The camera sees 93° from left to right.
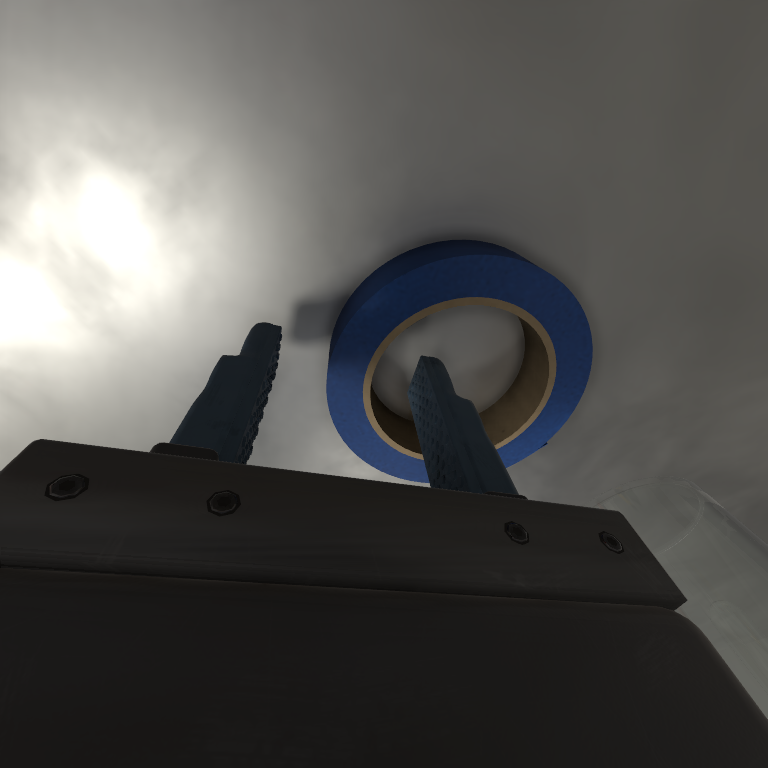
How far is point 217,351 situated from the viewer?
0.534 ft

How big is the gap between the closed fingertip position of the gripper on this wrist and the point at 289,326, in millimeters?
32

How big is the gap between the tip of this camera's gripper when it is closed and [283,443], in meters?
0.071

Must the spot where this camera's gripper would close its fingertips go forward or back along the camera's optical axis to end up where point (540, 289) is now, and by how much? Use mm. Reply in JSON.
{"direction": "back", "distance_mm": 19}

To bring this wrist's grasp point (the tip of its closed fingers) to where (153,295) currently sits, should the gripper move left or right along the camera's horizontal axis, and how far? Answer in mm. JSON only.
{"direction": "left", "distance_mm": 79}

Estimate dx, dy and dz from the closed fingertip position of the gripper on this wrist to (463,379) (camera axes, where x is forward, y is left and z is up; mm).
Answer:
(30, -54, -7)

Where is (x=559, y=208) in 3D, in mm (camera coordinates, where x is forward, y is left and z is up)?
(142, -68, 68)

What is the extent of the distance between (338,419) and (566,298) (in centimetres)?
10.2

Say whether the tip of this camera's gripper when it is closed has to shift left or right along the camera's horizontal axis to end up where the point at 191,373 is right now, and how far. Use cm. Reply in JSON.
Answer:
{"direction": "left", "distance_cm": 7.4}

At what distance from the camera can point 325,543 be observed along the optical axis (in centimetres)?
5.4

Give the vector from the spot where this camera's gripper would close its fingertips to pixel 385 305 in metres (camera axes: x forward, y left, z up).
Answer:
(-0.020, -0.015, 0.019)

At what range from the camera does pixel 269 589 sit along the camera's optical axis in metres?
0.047

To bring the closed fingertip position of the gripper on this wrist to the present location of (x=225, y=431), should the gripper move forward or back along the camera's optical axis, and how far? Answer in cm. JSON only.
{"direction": "back", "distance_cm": 6.7}

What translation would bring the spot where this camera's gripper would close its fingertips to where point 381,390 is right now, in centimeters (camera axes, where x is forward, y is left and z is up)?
(3.0, -1.3, -1.3)

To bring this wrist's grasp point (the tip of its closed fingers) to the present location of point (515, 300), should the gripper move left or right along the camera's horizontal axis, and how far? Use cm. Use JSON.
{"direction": "right", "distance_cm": 6.3}

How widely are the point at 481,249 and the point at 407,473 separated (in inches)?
4.19

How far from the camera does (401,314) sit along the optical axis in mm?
134

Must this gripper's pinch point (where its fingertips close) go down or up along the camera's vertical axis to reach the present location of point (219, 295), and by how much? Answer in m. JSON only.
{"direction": "up", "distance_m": 0.027}

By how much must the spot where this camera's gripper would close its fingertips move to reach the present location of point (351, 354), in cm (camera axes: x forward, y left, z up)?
(-1.1, -0.2, 0.2)

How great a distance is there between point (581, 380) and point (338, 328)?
106mm
